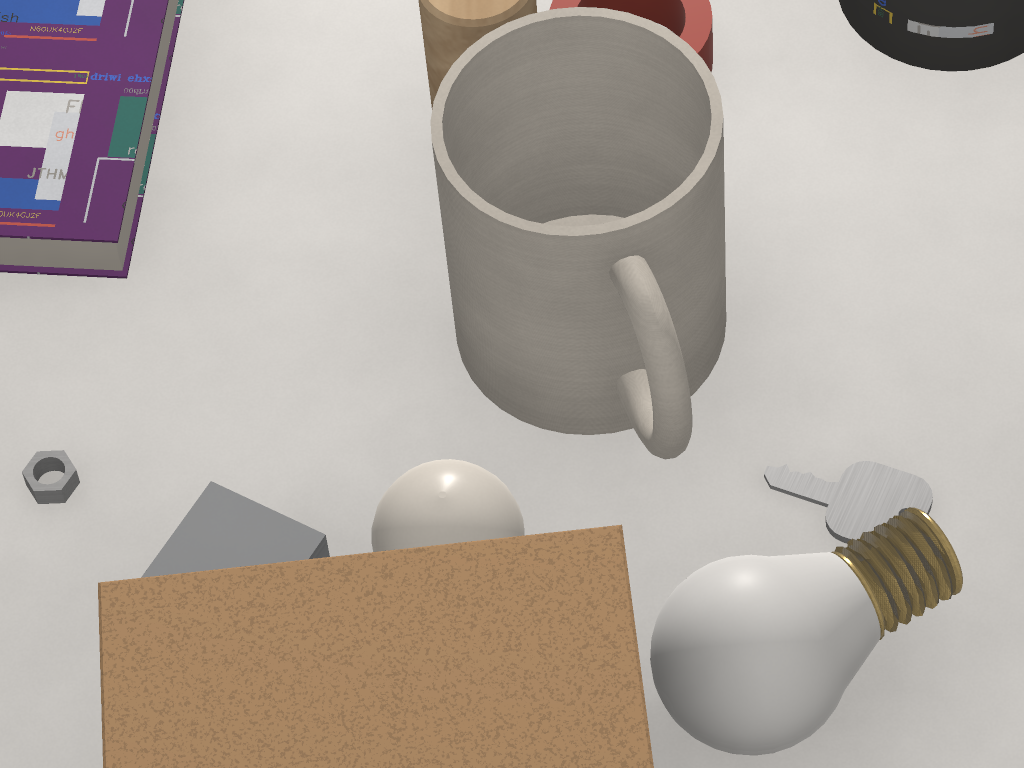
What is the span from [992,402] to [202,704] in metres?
0.253

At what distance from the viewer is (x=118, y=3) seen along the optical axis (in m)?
1.013

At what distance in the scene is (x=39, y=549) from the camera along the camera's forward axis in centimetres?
92.8

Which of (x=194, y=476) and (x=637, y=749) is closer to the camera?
(x=637, y=749)

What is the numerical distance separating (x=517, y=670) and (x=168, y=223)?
0.791ft

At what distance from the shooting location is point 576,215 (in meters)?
0.976

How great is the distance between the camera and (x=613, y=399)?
926 millimetres

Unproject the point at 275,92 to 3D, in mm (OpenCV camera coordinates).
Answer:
(-69, -85, 1013)

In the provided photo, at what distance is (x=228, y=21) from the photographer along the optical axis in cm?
103.0

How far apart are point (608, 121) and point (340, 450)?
4.53 inches

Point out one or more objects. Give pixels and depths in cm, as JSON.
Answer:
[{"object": "mug", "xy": [584, 159], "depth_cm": 95.5}, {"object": "nut", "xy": [44, 466], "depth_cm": 94.0}]

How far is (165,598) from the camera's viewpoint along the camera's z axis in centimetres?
81.6

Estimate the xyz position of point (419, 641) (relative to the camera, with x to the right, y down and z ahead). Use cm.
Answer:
(-2.1, 6.0, 80.5)

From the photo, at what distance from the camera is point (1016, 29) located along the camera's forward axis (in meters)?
0.994

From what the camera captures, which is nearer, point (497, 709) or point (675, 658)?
point (497, 709)

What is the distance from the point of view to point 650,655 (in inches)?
34.14

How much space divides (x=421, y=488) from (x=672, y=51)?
131 mm

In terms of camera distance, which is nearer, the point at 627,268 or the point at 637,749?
the point at 637,749
